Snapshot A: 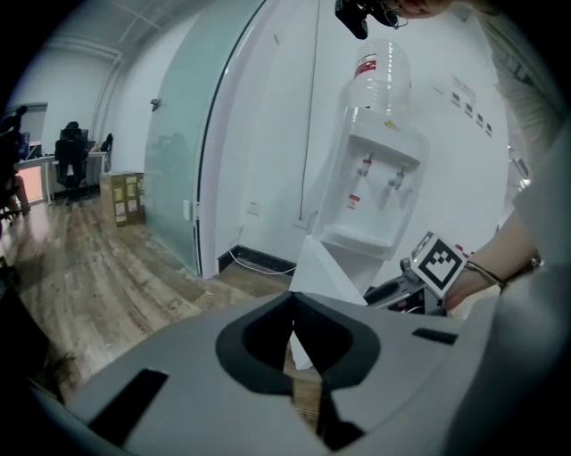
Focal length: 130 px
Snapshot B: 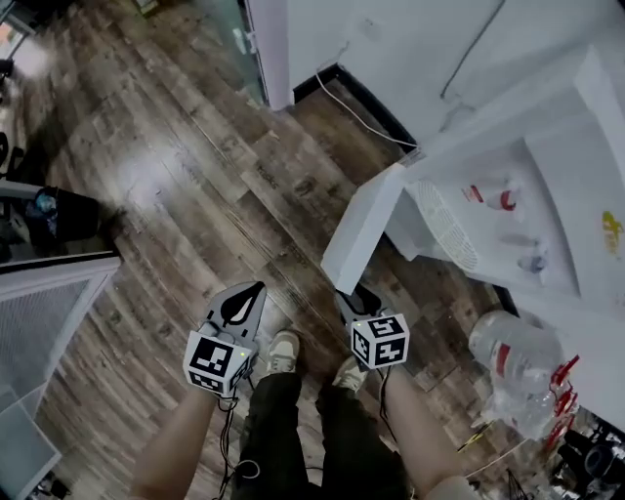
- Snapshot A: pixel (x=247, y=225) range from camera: 31.9 in
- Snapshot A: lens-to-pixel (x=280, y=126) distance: 23.4 in
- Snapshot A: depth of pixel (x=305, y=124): 22.3 in
